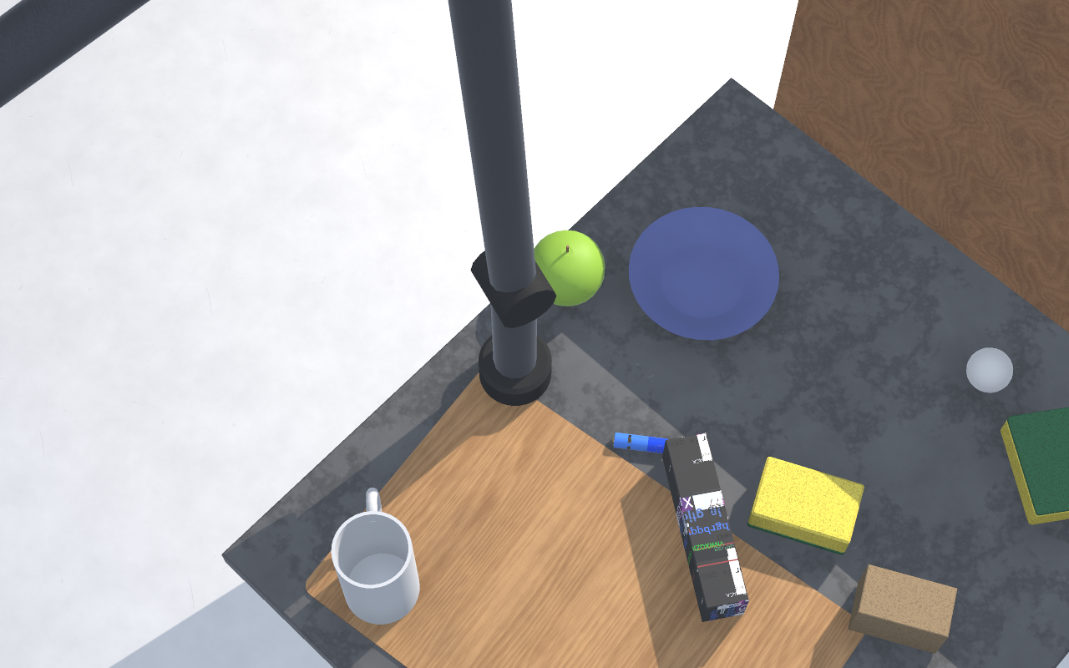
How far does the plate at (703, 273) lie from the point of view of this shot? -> 1.68 metres.
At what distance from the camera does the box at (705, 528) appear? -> 1.52 metres.
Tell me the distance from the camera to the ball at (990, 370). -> 1.60 metres.
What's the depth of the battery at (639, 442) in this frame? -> 1.59 metres.
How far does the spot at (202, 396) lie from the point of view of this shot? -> 2.31 metres.
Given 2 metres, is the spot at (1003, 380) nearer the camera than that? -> Yes.
